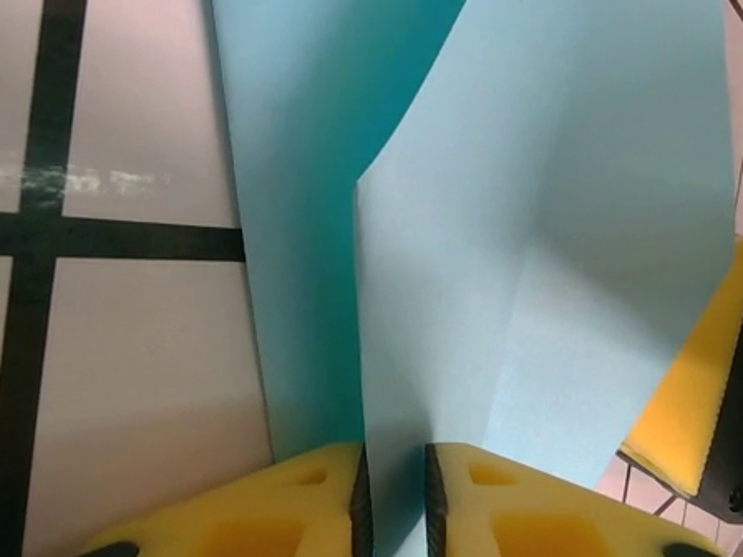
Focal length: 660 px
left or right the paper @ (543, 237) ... right
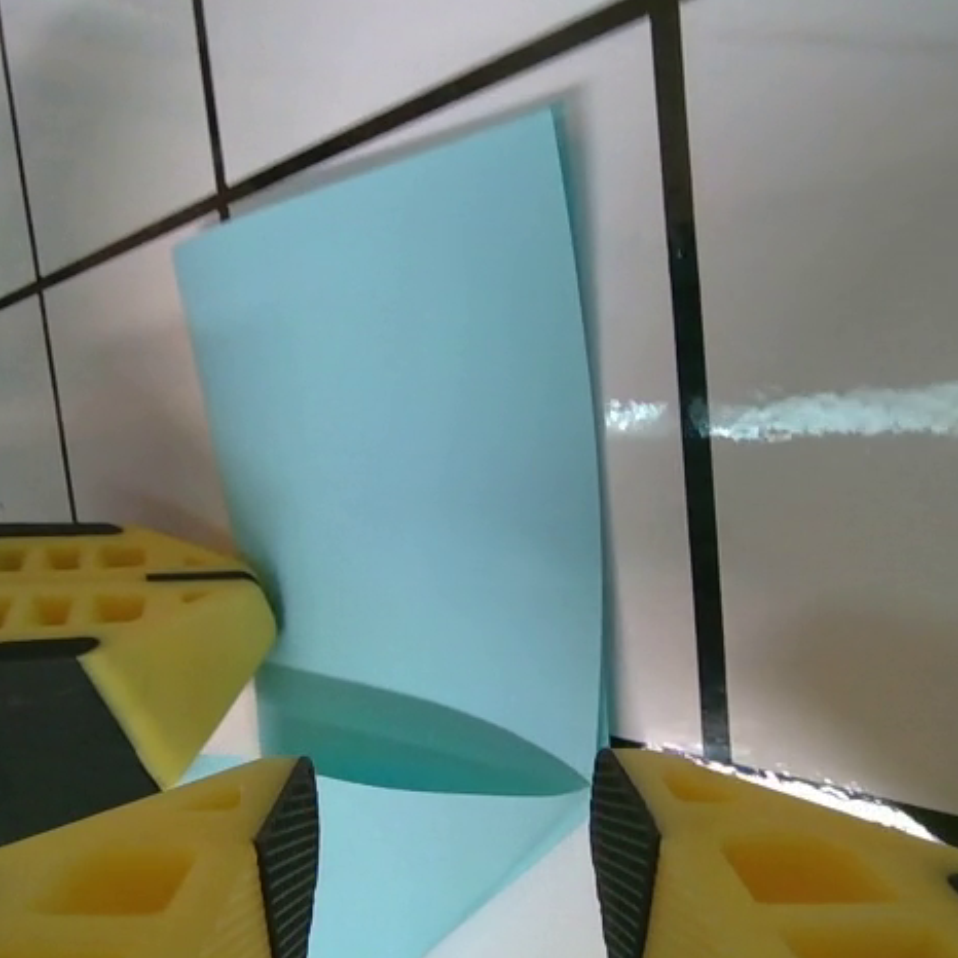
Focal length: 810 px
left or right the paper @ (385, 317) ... left
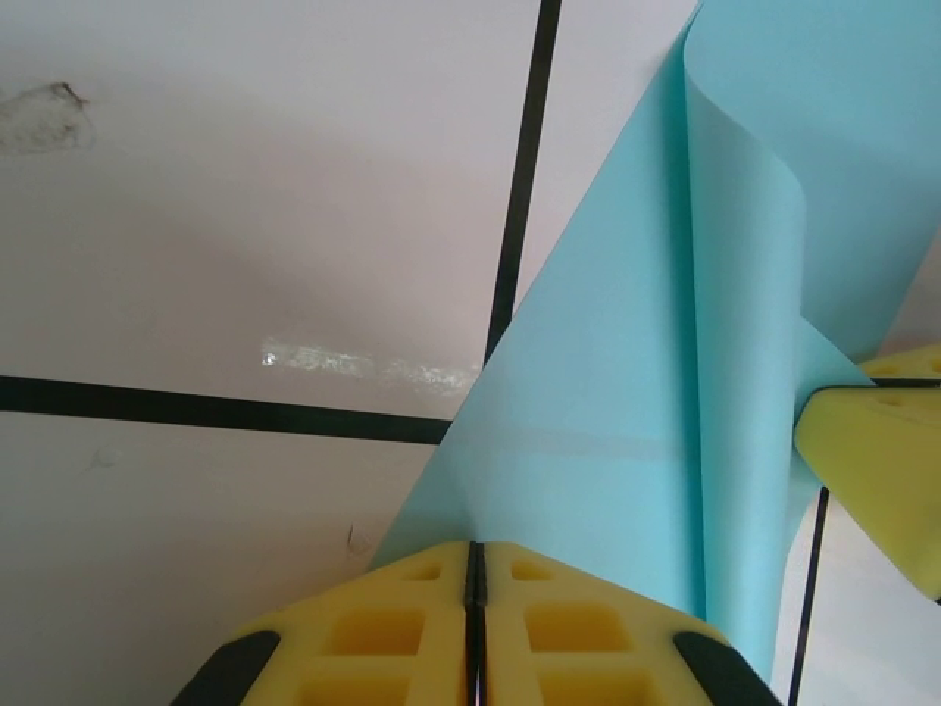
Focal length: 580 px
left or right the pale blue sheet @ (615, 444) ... right
